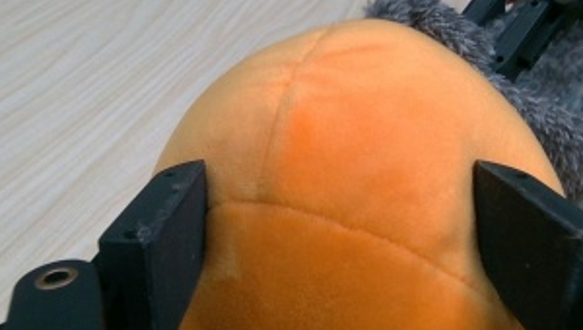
Of point x=445, y=146 and point x=179, y=37, the one nearer the lens is point x=445, y=146.
The photo places point x=494, y=164 at a depth of 0.09 m.
Point x=138, y=109 and point x=531, y=235 are 0.22 m apart.
The z-distance from the camera to point x=531, y=235 is 0.07 m.
Taking depth into account, point x=494, y=164 and point x=311, y=191 are 0.04 m apart.
Point x=311, y=191 appears at a camera distance of 0.08 m.
The z-distance from the camera to point x=138, y=109 is 0.24 m.
